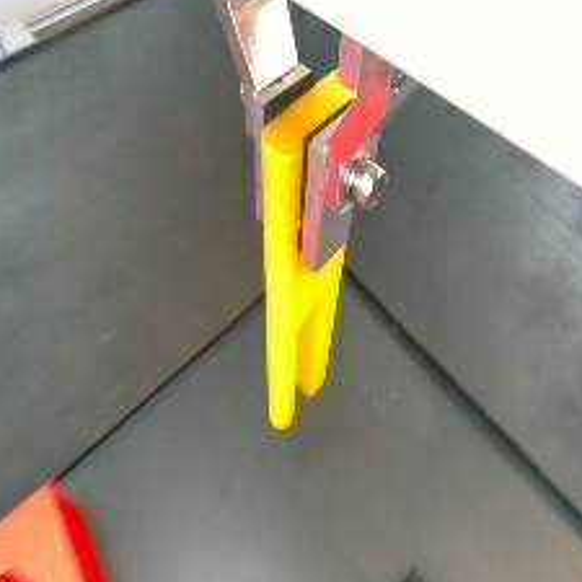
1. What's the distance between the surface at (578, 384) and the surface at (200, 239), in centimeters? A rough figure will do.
30 centimeters.
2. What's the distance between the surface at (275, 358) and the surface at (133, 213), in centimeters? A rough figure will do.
18 centimeters.
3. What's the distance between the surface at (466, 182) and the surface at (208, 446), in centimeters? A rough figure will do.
27 centimeters.
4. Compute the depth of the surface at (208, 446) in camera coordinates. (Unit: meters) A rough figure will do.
0.32 meters.
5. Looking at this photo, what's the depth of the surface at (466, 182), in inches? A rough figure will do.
13 inches.
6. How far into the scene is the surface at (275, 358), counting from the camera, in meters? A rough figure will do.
0.21 meters.
